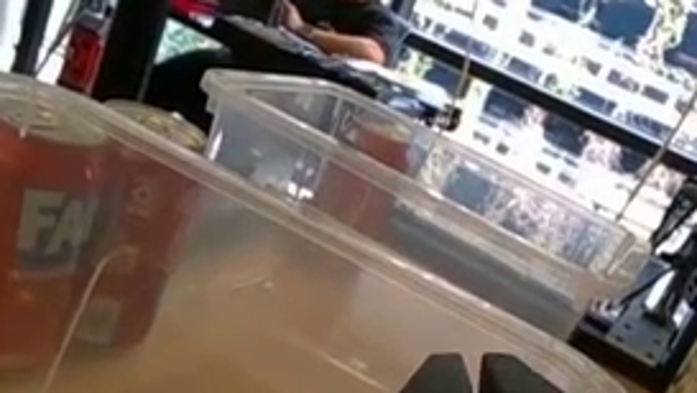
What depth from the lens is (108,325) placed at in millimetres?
425

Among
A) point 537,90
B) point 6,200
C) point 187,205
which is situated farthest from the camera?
point 537,90

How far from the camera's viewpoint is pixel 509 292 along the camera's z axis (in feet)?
1.29

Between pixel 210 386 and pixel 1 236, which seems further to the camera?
pixel 210 386

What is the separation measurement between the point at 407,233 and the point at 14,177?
0.18m

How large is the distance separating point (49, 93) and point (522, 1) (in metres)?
3.35

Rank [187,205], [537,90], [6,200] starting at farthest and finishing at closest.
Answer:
[537,90] → [187,205] → [6,200]

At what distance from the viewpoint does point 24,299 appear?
0.37 metres

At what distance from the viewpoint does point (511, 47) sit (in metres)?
3.53

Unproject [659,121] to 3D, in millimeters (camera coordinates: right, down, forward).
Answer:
(1265, -302, 3337)

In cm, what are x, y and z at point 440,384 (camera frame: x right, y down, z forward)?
(1.0, 2.1, 9.2)

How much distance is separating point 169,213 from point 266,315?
0.254 ft

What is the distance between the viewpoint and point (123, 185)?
389 mm

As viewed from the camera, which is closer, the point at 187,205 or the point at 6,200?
the point at 6,200

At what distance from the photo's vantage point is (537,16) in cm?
349.2

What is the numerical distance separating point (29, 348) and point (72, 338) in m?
0.03

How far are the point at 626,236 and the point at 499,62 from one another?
3.11 metres

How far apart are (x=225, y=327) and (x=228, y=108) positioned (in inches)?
4.74

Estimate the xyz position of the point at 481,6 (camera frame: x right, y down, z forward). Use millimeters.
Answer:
(569, -807, 3573)

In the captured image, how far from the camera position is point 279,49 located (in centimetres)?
215.2

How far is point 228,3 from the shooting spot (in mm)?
2563

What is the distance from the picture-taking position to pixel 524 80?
3.52m
